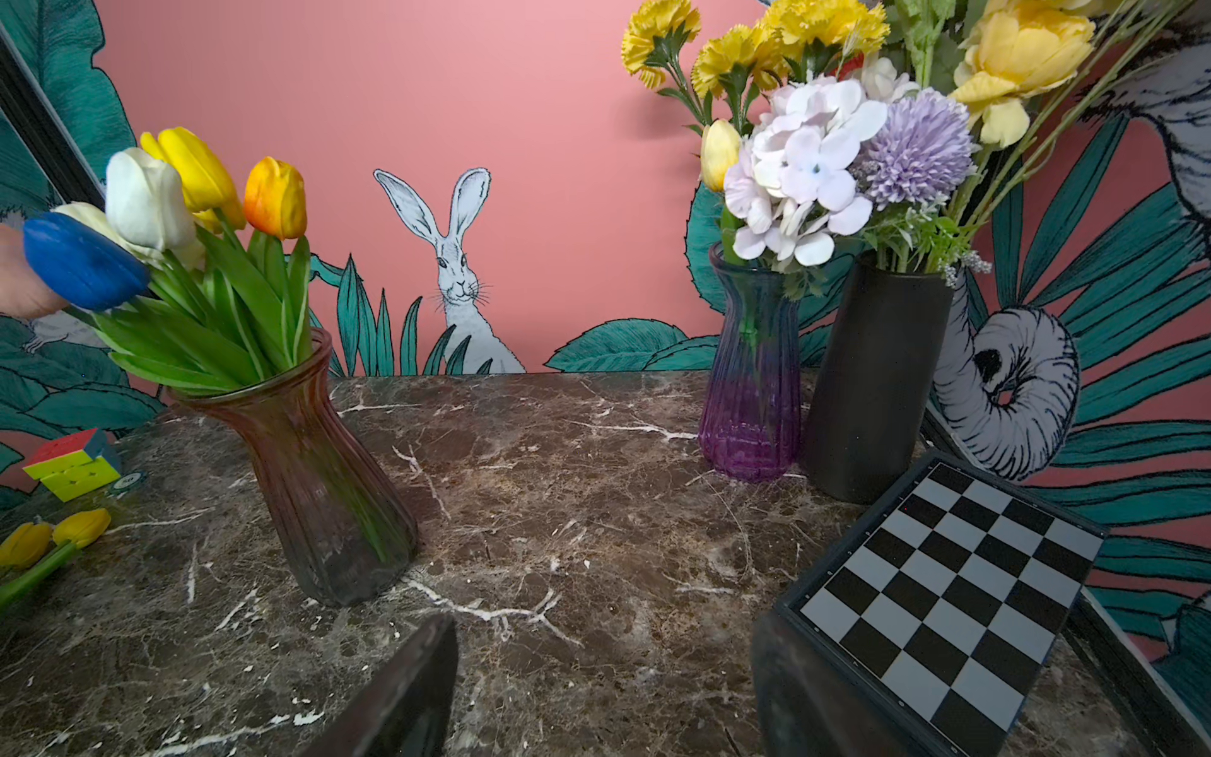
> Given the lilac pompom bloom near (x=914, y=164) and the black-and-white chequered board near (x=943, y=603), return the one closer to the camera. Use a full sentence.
Out of the lilac pompom bloom near (x=914, y=164) and the black-and-white chequered board near (x=943, y=603), closest to the camera is the lilac pompom bloom.
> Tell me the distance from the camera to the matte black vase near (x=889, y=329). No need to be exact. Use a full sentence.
From the viewpoint of this photo, the matte black vase near (x=889, y=329) is 34 centimetres away.
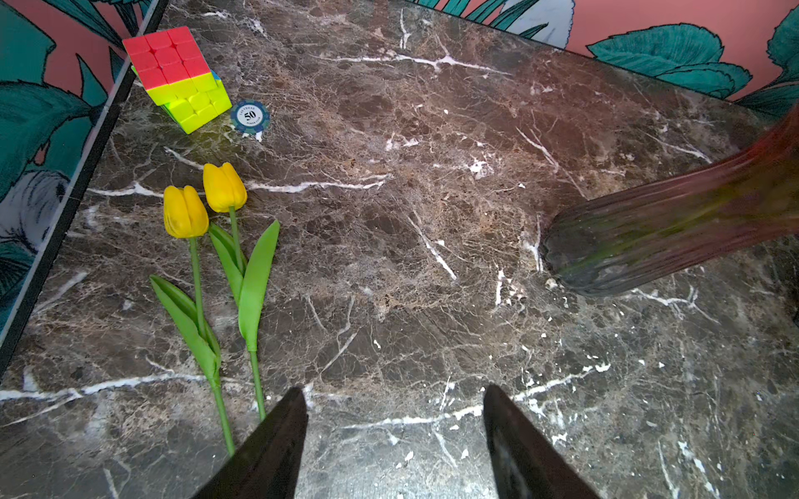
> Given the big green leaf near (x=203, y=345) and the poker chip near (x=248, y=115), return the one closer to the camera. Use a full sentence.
Out of the big green leaf near (x=203, y=345) and the poker chip near (x=248, y=115), closest to the camera is the big green leaf.
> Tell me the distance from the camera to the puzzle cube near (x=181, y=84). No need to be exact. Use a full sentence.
From the viewpoint of this photo, the puzzle cube near (x=181, y=84) is 25 centimetres away.
